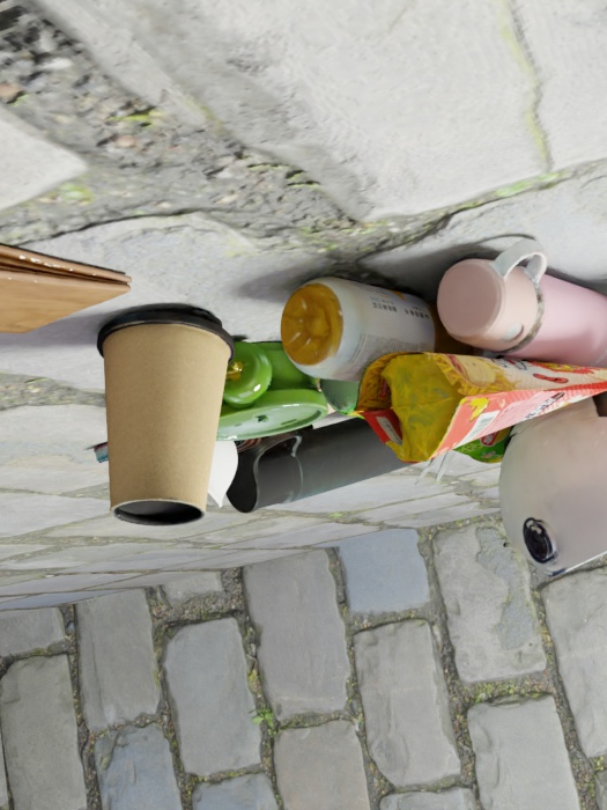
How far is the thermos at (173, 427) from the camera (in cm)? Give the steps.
Opposite edges: (165, 303), (165, 525)
Physical size across the line of sight ≈ 15.0 cm
Size in the image = 525 − 303 = 222 px
Focal length ≈ 1060 px
Depth = focal length × physical size / size in the image = 1060 × 15.0 / 222 = 71.6 cm
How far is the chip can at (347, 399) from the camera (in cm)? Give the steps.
Opposite edges: (322, 393), (505, 448)
Physical size across the line of sight ≈ 16.4 cm
Size in the image = √((505 − 322)² + (448 − 393)²) = 191 px
Depth = focal length × physical size / size in the image = 1060 × 16.4 / 191 = 91.0 cm
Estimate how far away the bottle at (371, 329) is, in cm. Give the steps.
Opposite edges: (284, 349), (470, 350)
Physical size across the line of sight ≈ 13.4 cm
Size in the image = √((470 − 284)² + (350 − 349)²) = 186 px
Depth = focal length × physical size / size in the image = 1060 × 13.4 / 186 = 76.4 cm
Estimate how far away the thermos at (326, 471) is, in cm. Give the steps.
Opposite edges: (226, 494), (395, 452)
Physical size across the line of sight ≈ 17.8 cm
Size in the image = √((395 − 226)² + (494 − 452)²) = 174 px
Depth = focal length × physical size / size in the image = 1060 × 17.8 / 174 = 108.4 cm
